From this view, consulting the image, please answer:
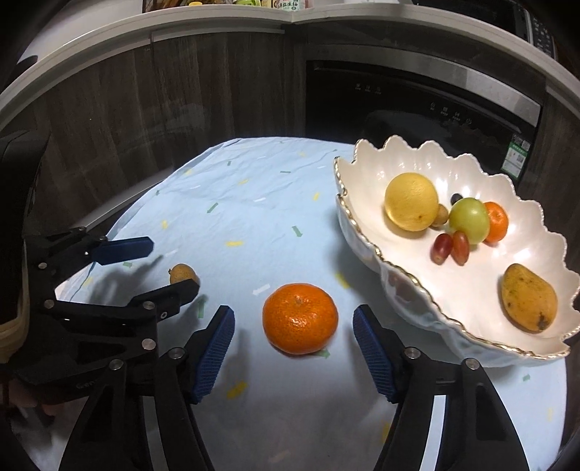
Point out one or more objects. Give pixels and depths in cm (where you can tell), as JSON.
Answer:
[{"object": "yellow citrus", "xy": [410, 201], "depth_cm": 17.2}, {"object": "orange mandarin", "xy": [300, 318], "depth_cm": 11.8}, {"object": "green fruit", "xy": [468, 220], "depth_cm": 16.4}, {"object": "white scalloped bowl", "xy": [366, 232]}, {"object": "mango", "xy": [528, 297]}]

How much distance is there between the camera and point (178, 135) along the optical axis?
1.357 feet

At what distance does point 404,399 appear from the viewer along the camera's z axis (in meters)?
0.051

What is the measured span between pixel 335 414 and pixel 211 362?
0.264 feet

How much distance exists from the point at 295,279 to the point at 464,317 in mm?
143

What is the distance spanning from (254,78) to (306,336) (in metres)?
0.604

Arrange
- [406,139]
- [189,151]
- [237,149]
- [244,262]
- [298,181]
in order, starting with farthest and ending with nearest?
[189,151], [406,139], [237,149], [298,181], [244,262]

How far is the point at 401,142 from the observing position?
23.0 centimetres

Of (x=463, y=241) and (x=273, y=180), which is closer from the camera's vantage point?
(x=463, y=241)

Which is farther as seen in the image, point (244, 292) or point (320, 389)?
point (244, 292)

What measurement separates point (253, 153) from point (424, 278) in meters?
0.306

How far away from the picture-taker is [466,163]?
0.222 metres

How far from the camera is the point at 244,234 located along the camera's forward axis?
0.207 m

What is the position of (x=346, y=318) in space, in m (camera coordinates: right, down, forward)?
(0.037, 0.049, 0.150)

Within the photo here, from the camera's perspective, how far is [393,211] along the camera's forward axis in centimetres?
18.6

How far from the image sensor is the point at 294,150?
34.4cm

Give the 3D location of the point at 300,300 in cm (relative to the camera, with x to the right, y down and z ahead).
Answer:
(0.4, 2.9, 12.4)

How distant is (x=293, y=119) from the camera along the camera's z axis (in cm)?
61.0
